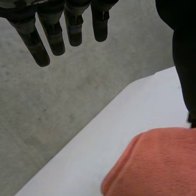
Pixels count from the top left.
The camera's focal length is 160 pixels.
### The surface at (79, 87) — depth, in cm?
75 centimeters

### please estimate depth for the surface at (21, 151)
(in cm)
58 centimeters

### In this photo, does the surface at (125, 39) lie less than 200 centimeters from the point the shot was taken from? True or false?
true

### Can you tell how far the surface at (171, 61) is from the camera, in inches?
52 inches

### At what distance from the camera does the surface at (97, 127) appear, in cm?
63 centimeters

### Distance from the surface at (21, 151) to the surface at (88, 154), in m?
0.26 meters

